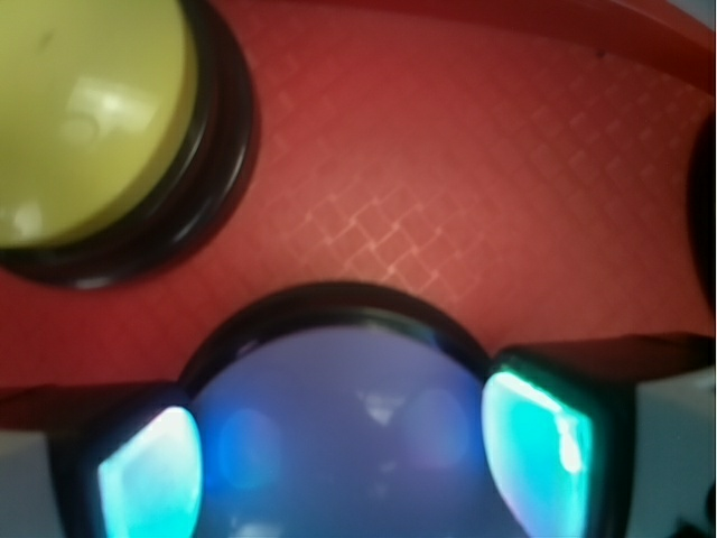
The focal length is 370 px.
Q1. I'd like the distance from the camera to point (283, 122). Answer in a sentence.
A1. Looking through the camera, point (283, 122) is about 9.5cm away.

